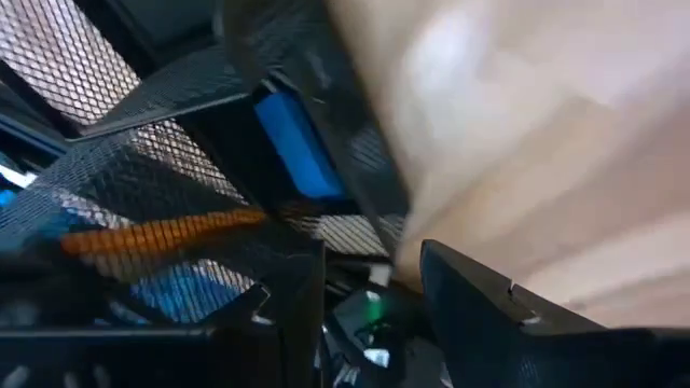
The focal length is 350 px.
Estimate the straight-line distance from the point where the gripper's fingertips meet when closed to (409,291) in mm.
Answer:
149

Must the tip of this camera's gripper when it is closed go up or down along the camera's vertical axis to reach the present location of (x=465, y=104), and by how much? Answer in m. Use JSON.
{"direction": "up", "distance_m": 0.053}

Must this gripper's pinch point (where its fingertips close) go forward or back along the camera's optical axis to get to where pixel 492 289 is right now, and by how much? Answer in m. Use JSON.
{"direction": "back", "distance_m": 0.038}

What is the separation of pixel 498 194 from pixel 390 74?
73mm

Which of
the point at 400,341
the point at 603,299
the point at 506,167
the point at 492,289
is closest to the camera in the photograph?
the point at 492,289

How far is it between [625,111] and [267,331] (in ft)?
0.414

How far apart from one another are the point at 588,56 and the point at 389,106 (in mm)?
66

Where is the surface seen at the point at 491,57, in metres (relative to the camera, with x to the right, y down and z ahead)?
(0.047, -0.045, 0.113)

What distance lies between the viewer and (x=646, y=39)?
0.312 feet

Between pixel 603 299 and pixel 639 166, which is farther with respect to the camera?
pixel 603 299

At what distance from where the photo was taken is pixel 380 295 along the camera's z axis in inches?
9.47

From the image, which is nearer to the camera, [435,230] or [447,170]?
[447,170]

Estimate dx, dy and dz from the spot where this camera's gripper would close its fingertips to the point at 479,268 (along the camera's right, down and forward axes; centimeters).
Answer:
(2.1, -0.2, -2.7)

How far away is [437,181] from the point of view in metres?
0.162

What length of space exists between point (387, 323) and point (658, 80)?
20.4cm

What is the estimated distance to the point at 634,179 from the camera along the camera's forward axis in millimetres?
128

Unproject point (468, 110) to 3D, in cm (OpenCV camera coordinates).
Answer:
(4.5, -3.2, 12.9)

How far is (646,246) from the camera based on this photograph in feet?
0.490

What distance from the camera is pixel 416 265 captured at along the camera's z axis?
0.727 feet

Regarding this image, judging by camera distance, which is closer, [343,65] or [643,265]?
[343,65]

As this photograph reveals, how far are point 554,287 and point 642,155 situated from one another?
0.320ft

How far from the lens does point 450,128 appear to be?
0.452ft

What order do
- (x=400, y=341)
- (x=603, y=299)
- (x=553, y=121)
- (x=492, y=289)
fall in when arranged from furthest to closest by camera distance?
(x=400, y=341) > (x=603, y=299) > (x=553, y=121) > (x=492, y=289)

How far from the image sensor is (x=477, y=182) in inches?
6.07

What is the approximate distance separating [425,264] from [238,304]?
52 mm

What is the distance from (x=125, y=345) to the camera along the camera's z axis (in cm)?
3.4

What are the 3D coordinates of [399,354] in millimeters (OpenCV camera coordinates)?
(35, 105, 232)
